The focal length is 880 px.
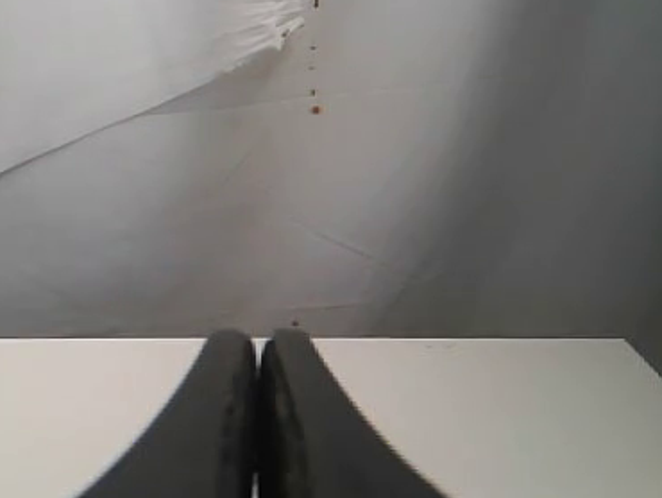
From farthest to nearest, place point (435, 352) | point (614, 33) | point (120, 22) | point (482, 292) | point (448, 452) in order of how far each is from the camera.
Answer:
point (482, 292) → point (614, 33) → point (120, 22) → point (435, 352) → point (448, 452)

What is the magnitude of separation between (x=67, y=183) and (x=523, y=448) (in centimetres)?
56.0

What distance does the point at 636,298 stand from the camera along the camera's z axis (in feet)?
3.419

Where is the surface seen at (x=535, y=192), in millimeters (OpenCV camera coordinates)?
(222, -63, 990)

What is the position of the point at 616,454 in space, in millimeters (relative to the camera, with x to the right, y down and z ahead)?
(176, 127, 583)

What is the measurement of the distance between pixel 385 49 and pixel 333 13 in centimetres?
6.7

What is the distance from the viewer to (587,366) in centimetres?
69.7

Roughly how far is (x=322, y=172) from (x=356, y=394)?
36.7 cm

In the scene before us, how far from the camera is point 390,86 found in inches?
36.78

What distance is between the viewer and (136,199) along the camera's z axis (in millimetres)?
936

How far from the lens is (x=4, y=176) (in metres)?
0.910

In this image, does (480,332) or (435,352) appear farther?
(480,332)

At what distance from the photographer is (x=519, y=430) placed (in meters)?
0.602

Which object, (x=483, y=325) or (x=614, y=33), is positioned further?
(x=483, y=325)

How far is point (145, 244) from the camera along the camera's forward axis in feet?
3.127

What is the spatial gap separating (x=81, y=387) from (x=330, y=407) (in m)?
0.564

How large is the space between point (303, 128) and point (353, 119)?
2.14 inches

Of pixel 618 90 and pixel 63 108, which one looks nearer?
pixel 63 108

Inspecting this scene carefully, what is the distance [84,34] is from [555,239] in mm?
555

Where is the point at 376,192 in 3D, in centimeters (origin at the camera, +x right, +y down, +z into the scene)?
(4.9, -6.2, 96.6)

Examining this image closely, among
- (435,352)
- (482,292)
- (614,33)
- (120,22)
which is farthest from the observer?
(482,292)

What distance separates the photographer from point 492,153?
0.970 meters

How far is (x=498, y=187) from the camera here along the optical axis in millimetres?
983
